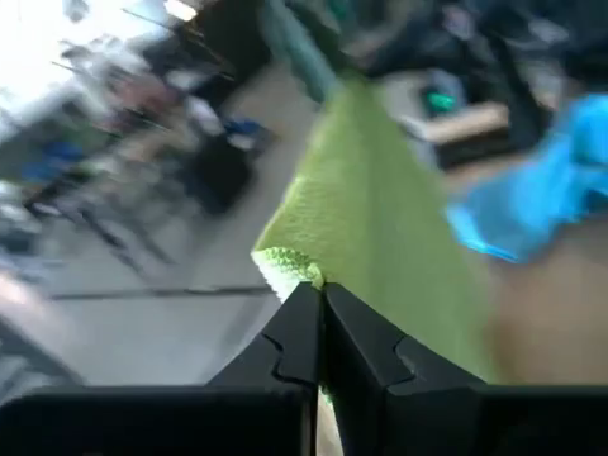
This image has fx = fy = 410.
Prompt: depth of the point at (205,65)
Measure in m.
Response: Estimated at 4.010m.

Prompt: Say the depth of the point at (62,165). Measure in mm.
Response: Somewhere near 3703mm.

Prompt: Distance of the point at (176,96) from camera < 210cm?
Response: No

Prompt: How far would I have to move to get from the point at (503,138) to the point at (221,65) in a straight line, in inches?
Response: My estimate is 153.1in.

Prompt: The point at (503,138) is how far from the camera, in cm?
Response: The depth is 64.2cm.

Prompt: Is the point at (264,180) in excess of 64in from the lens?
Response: Yes

